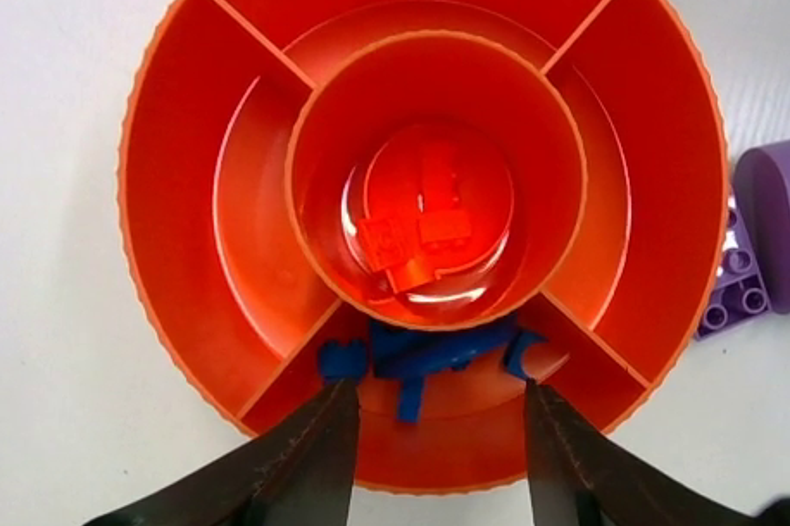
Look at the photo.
To get to the spot where the orange brick located at (428, 231) is, the blue brick located at (420, 361) should go, by the camera's axes, 0.2 cm right, 3.9 cm up and 0.9 cm forward.
The correct sideways move for the gripper to avoid the orange bowl located at (169, 161) is to the right.
In image terms, the vertical direction the orange bowl located at (169, 161) must move to reach the blue brick located at (420, 361) is down.
